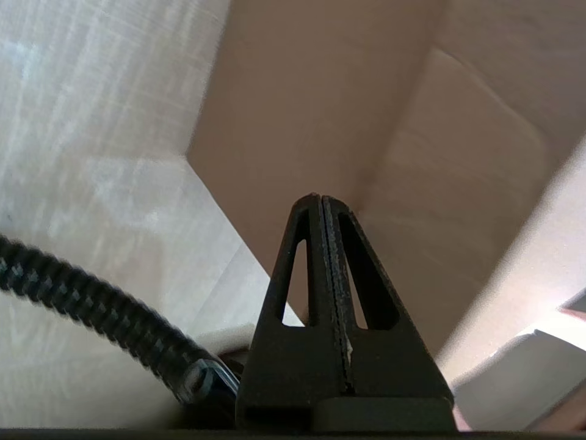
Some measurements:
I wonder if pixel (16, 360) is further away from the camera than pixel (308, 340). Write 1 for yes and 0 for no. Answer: 1
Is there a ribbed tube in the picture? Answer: Yes, a ribbed tube curves in from the left edge.
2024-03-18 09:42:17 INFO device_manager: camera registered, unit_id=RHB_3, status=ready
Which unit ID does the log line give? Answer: RHB_3
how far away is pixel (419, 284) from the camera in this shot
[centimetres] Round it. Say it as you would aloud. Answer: twelve centimetres
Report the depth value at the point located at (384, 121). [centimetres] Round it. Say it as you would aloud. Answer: thirteen centimetres
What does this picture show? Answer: A close view past a black tapered gripper with slots and a black corrugated tube, with a plain brown surface and a pale greyish, scuffed-looking surface behind them.
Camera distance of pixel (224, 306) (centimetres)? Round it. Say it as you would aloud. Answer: thirty-six centimetres
